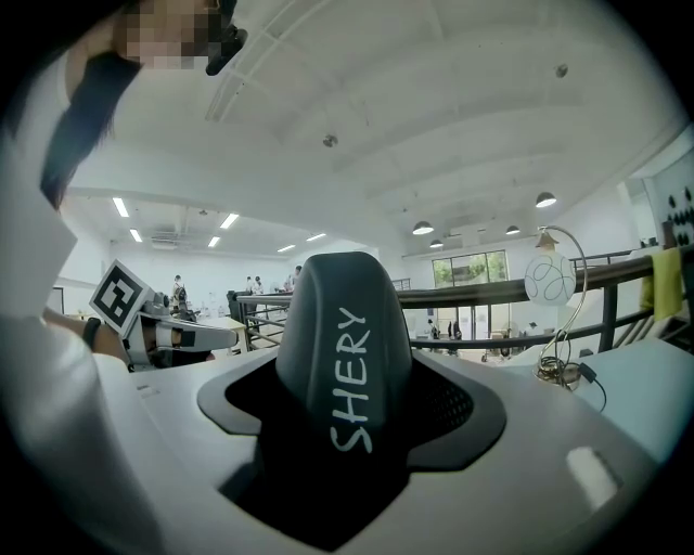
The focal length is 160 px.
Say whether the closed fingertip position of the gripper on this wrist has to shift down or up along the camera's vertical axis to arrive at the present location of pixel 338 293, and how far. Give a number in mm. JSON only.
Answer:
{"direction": "up", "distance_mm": 41}

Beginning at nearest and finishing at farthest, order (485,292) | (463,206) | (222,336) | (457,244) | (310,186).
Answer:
(222,336), (485,292), (310,186), (463,206), (457,244)

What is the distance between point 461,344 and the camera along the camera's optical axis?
1.725 feet

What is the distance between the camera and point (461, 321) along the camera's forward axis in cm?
560.1

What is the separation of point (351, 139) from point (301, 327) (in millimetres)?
3253

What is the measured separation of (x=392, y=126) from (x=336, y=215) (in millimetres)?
2002

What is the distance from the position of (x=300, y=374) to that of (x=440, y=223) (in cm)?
598.8

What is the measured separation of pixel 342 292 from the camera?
86 millimetres

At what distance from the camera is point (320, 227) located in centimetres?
308.4

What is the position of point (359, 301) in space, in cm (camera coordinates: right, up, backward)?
(0.6, -1.7, -8.3)

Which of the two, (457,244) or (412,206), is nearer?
(412,206)

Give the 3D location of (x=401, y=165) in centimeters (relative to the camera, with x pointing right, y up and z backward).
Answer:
(116.3, 226.6, -306.7)

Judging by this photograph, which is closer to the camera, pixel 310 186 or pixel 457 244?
pixel 310 186

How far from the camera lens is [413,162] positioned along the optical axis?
294.5 cm

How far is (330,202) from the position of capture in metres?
3.20

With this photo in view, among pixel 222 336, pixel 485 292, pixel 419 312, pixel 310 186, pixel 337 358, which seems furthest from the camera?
pixel 419 312

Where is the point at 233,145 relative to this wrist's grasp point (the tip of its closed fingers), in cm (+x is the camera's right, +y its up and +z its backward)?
(-156.5, 176.3, -152.0)

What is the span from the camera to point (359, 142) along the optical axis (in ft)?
8.06

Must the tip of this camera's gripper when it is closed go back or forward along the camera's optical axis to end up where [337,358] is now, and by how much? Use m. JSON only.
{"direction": "back", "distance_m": 0.037}

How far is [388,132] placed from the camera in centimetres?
227.7

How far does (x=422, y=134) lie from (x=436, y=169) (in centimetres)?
101.6

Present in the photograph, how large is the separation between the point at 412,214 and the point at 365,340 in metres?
5.27

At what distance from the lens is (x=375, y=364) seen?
0.07m

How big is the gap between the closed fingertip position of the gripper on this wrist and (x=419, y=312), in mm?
7372

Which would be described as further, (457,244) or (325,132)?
(457,244)

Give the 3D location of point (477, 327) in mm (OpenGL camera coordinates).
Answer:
(5017, -2248, -5108)

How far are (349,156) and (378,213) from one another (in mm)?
2137
